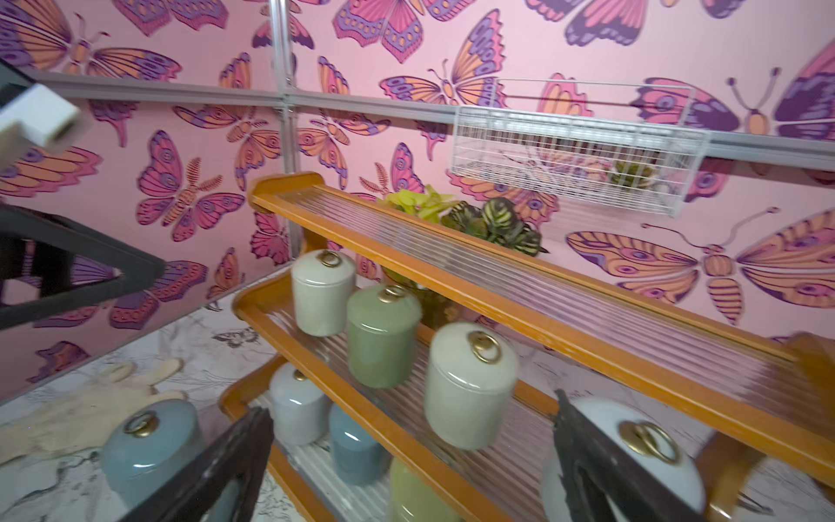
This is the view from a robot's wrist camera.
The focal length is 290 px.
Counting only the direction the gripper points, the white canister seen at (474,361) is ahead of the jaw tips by 11.4 cm.
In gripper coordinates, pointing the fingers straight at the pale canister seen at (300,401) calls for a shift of 13.5 cm to the left and 21.7 cm down.
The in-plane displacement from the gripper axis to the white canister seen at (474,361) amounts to 5.0 cm to the right and 8.8 cm down.
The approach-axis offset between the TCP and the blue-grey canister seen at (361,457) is 13.9 cm.
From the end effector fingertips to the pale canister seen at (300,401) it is 31.3 cm.
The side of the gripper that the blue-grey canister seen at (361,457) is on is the left.
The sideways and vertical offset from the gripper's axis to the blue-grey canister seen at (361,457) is 5.7 cm to the left and 25.1 cm down.
